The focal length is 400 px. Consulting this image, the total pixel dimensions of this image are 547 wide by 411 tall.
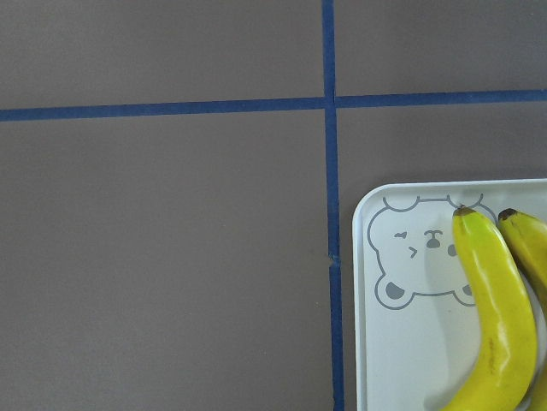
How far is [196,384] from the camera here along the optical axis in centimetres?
35.4

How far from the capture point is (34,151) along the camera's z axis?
1.115ft

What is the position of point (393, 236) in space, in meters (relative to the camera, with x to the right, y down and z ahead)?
(0.104, 0.025, 0.345)

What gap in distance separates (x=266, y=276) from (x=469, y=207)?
0.19m

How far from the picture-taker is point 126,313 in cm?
35.0

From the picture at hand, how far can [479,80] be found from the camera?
0.34 m

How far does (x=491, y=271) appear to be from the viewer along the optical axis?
0.32 metres

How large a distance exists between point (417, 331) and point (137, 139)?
296 millimetres

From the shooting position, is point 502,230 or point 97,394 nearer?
point 502,230

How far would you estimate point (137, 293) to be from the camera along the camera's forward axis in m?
0.35

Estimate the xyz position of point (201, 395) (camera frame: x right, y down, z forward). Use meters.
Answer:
(-0.065, 0.167, 0.355)

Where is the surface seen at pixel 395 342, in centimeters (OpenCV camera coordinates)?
(10.7, 11.8, 35.0)

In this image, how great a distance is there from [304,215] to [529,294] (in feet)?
0.66

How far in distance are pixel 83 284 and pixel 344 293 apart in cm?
22.9

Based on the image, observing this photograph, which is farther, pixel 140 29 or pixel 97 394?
pixel 97 394

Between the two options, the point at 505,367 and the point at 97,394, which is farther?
the point at 97,394

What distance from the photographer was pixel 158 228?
0.34 metres

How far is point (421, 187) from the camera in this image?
0.34 meters

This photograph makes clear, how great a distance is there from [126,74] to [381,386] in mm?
349

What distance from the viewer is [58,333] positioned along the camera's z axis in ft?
1.15

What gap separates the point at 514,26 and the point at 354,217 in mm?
211
